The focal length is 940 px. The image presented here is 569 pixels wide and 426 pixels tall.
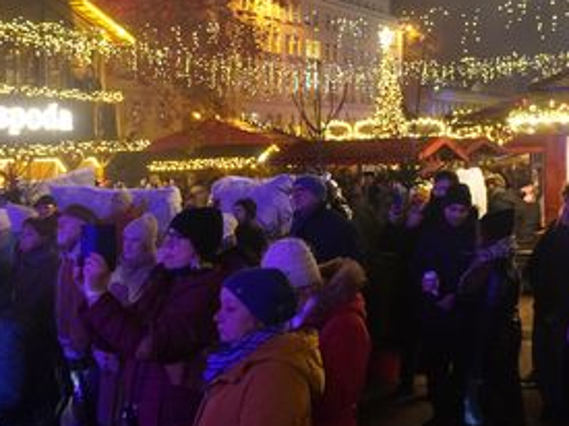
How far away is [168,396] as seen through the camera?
4015mm

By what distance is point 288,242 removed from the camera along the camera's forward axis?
390 cm

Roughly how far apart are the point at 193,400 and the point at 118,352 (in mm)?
383

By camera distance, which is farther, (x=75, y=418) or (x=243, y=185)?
(x=243, y=185)

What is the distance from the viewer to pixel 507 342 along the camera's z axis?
6.26m

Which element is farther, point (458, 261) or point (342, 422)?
point (458, 261)

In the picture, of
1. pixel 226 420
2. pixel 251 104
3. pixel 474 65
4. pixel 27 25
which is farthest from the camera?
pixel 251 104

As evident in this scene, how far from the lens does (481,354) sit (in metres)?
6.29

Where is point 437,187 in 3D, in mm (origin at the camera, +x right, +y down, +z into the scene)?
(1365, -231, 8267)

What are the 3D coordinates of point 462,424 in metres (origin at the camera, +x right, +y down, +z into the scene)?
(1.34, 1.59, 7.02)

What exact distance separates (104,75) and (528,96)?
14192 millimetres

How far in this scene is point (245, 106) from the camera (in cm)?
6157

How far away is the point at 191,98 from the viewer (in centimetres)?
3193

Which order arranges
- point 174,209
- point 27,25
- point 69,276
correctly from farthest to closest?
point 27,25, point 174,209, point 69,276

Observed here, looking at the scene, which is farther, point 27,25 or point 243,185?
point 27,25

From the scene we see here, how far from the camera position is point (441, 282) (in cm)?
691

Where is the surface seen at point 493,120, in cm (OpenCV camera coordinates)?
(367, -161, 1618)

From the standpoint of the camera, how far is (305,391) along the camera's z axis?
311 centimetres

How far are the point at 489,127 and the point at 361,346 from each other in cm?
1328

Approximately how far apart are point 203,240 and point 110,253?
175 centimetres

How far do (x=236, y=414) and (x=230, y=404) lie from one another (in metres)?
0.04

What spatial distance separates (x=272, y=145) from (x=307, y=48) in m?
56.2

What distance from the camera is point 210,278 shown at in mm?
4173
